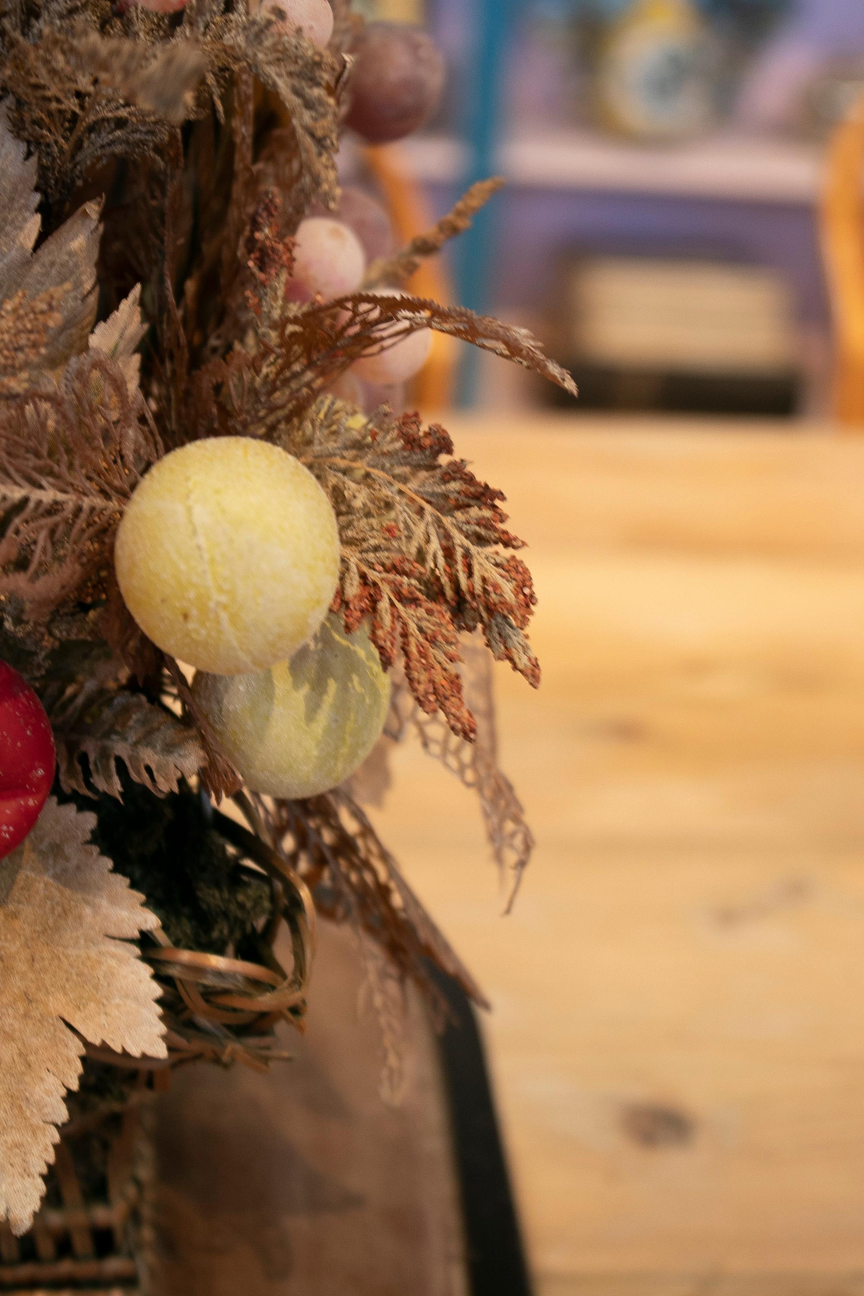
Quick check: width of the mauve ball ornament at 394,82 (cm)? 2.4
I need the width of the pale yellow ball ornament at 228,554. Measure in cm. 4.7
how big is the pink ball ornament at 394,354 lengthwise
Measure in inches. 0.9
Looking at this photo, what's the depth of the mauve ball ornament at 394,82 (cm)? 50.4
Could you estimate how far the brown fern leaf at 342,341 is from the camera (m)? 0.399
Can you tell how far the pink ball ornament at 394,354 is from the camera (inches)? 18.3
